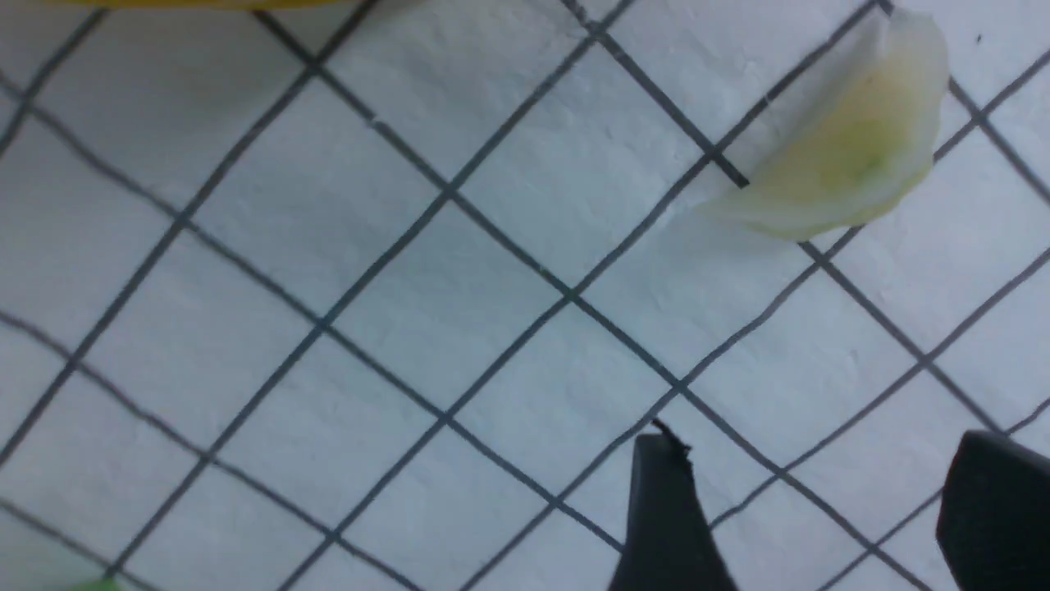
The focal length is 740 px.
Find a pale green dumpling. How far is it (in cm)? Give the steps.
Position in the image: (840, 175)
Endpoints: (817, 114), (901, 198)
Size in the image = √((901 - 817)² + (198 - 114)²) = 119 px
True size ≈ 3.0 cm
Distance from the camera = focal length · true size / size in the image = 740 · 3.0 / 119 = 18.7 cm
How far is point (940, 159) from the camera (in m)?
0.179
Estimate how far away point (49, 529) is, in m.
0.197
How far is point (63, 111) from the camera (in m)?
0.165
